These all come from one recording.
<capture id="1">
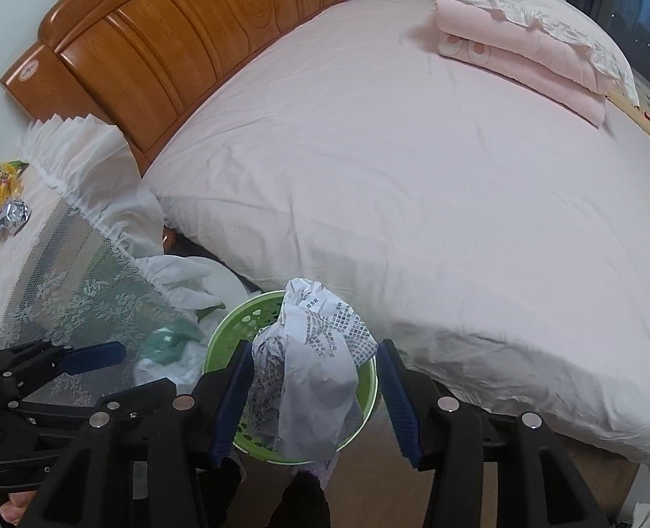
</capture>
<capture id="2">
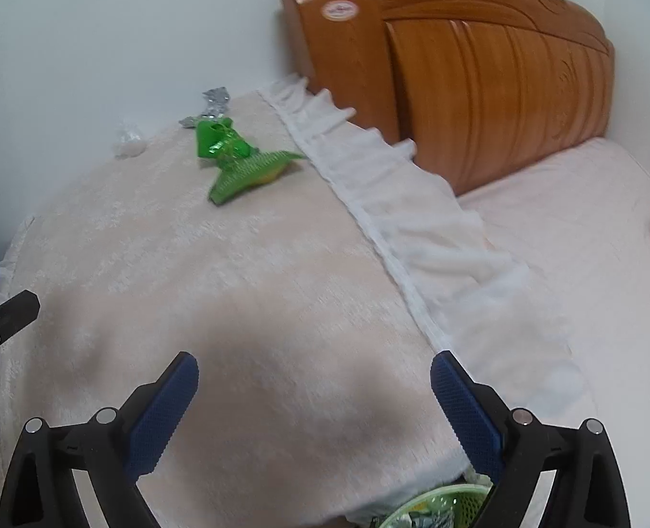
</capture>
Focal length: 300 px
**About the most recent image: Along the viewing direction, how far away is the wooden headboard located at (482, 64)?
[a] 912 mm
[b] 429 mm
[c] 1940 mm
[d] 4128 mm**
b

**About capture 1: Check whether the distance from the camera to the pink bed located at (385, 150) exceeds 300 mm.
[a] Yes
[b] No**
a

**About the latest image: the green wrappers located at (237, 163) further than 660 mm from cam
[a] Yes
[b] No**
b

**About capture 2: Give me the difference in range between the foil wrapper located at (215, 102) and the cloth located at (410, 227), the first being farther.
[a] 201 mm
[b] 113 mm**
a

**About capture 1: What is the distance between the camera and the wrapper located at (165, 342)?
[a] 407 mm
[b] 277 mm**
a

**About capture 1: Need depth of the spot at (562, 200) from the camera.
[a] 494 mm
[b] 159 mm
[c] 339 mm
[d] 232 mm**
a

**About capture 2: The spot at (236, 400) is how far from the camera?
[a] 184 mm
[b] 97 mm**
a

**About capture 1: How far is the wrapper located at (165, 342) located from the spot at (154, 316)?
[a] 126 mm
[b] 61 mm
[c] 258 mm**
b

